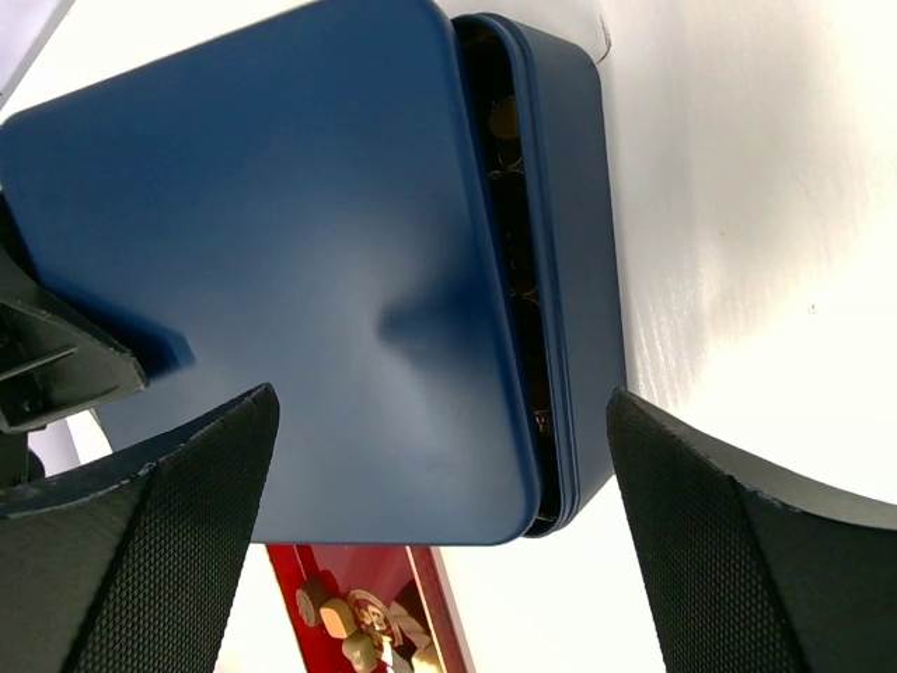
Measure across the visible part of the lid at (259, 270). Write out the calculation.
Real size ≈ 17.4 cm
Endpoints: (213, 40), (314, 541)
Size in the image = √((314 − 213)² + (541 − 40)²) = 511 px
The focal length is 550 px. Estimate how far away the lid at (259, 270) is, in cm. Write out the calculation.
Distance from the camera = focal length × real size ÷ size in the image = 550 × 17.4 ÷ 511 = 18.7 cm
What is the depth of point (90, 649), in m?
0.076
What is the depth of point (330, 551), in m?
0.402
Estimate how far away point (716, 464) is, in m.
0.093
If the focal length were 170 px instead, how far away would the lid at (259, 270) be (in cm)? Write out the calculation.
Distance from the camera = focal length × real size ÷ size in the image = 170 × 17.4 ÷ 511 = 5.8 cm
